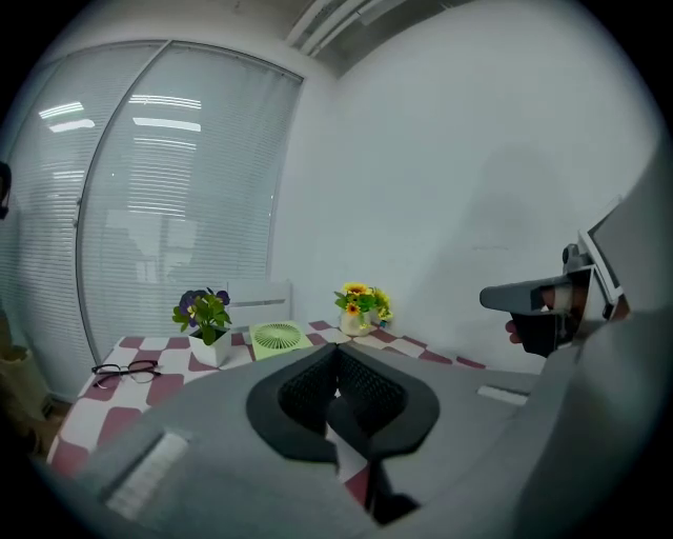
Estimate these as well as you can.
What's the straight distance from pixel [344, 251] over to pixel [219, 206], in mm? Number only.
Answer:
670
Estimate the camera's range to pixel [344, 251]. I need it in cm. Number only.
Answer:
72.8
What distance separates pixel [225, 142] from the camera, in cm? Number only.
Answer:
61.2
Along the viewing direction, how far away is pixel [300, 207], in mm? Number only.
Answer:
979
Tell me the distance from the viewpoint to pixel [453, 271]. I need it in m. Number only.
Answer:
0.389
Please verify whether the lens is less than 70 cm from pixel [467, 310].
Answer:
Yes.
